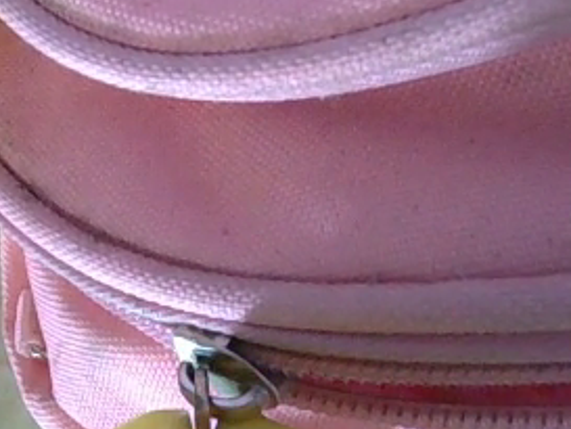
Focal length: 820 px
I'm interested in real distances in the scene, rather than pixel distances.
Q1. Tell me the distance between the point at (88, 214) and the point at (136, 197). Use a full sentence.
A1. Measured in 3D, the distance from the point at (88, 214) to the point at (136, 197) is 0.7 centimeters.

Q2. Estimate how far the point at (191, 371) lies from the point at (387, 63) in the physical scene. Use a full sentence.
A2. Taking depth into account, the point at (387, 63) and the point at (191, 371) are 4.2 centimeters apart.

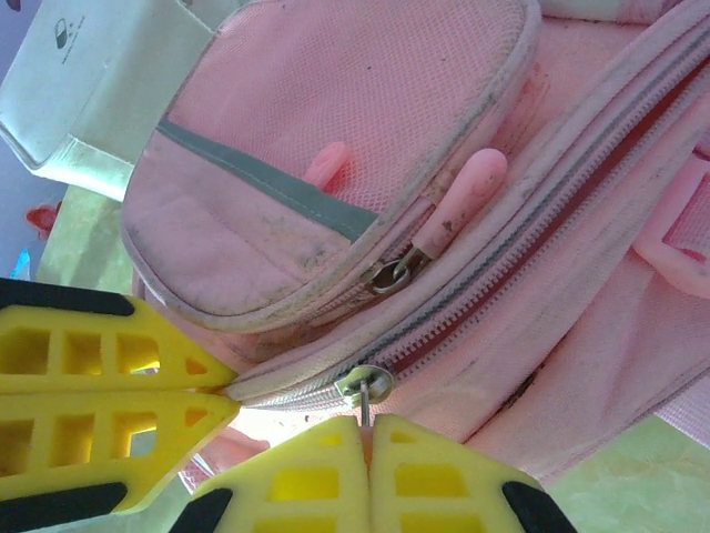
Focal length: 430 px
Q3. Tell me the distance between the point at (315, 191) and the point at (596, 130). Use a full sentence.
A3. Measured in 3D, the distance from the point at (315, 191) to the point at (596, 130) is 7.3 centimeters.

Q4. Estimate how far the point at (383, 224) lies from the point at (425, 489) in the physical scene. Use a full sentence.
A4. Taking depth into account, the point at (425, 489) and the point at (383, 224) are 5.7 centimeters apart.

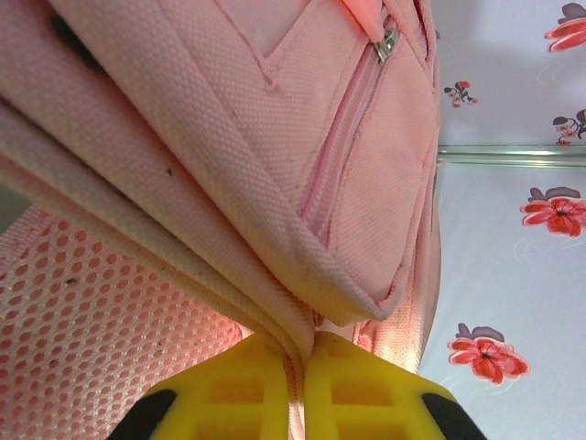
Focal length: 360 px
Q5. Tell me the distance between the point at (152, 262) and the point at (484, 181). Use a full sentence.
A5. Measured in 3D, the distance from the point at (152, 262) to the point at (484, 181) is 74.1 centimeters.

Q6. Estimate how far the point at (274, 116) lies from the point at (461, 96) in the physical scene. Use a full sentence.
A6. Taking depth into account, the point at (461, 96) and the point at (274, 116) are 57.5 centimeters apart.

